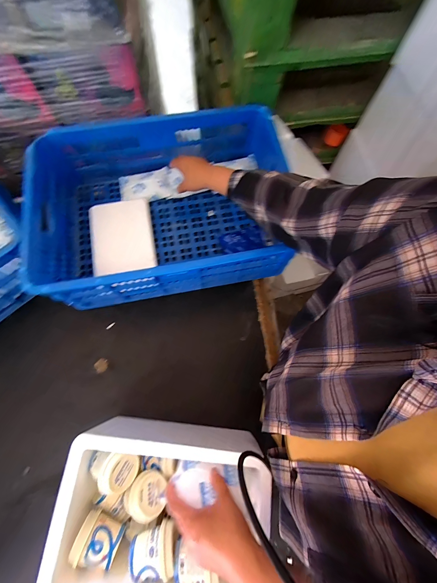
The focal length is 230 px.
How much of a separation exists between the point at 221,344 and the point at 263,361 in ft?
0.399

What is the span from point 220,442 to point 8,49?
3.189 ft

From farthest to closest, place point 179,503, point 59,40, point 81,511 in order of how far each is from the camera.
point 59,40
point 81,511
point 179,503

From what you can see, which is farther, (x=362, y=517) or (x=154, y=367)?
(x=154, y=367)

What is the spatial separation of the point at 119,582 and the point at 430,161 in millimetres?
995

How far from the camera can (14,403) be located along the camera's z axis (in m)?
0.555

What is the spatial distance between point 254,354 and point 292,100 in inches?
30.41

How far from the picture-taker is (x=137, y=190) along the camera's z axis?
2.262 ft

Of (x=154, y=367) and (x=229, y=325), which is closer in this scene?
(x=154, y=367)

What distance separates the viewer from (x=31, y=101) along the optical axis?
0.623 meters

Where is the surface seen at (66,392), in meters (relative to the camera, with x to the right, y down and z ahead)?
(-0.361, 0.241, 0.556)

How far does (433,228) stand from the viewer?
0.632ft

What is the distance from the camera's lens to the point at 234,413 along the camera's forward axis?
0.568 metres

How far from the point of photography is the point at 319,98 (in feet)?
2.342

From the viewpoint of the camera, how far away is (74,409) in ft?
1.791

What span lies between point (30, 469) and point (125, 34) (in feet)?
3.318

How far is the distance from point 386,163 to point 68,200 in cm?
88.3

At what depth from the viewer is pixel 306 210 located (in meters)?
0.357

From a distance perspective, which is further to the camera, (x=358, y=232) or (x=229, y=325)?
(x=229, y=325)

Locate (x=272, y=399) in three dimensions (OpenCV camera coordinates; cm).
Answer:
(7.4, 14.6, 31.5)

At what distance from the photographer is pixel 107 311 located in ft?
2.050

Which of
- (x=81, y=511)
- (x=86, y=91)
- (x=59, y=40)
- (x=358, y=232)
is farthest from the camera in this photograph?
(x=86, y=91)

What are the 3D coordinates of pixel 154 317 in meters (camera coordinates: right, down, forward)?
(-0.175, 0.070, 0.640)
